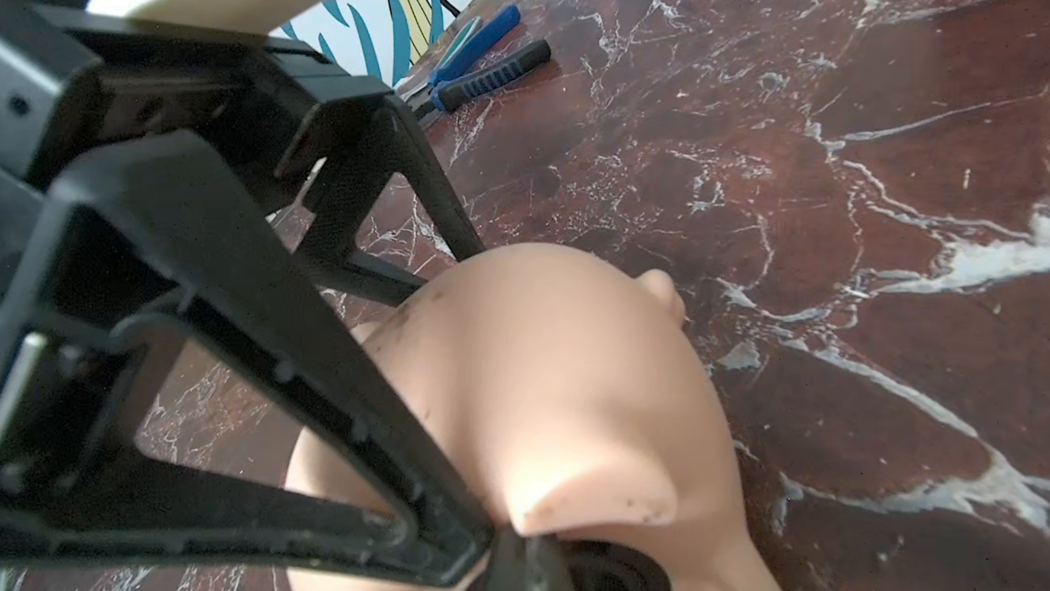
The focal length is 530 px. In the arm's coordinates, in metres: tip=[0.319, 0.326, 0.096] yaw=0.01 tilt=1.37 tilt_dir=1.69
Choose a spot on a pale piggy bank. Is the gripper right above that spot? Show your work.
Pale piggy bank: pixel (536, 356)
Going straight down, the gripper lands at: (524, 550)
Error right in the image ≈ 0.010 m
Error up in the image ≈ 0.029 m
Image right, in the arm's axes = (cos(yaw), sin(yaw)) = (cos(0.01), sin(0.01)) = (1.000, 0.010)
Image up, in the arm's axes = (-sin(yaw), cos(yaw)) = (-0.010, 1.000)
Move = error right × image right + error up × image up = 0.010 × (1.000, 0.010) + 0.029 × (-0.010, 1.000) = (0.010, 0.029) m
Target = tip + move = (0.319, 0.326) + (0.010, 0.029) = (0.329, 0.355) m
Length of the move = √(0.010² + 0.029²) = 0.031 m
Lined up (within 0.02 m)? 0.031 ≥ 0.02, so no
